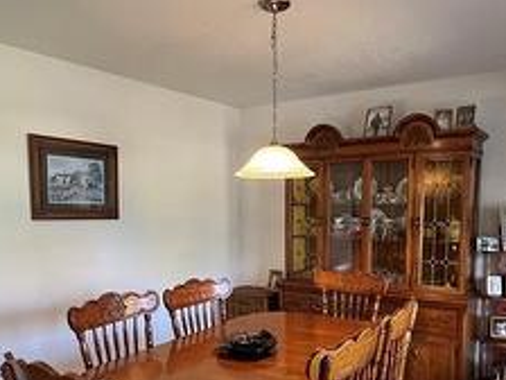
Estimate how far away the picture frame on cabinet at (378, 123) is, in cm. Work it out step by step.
Edges: (378, 105), (378, 136)
Actual span ≈ 24.7 cm
Apparent span = 136 − 105 = 31 px
Focal length ≈ 490 px
Distance = focal length × actual span ÷ apparent span = 490 × 24.7 ÷ 31 = 390.4 cm
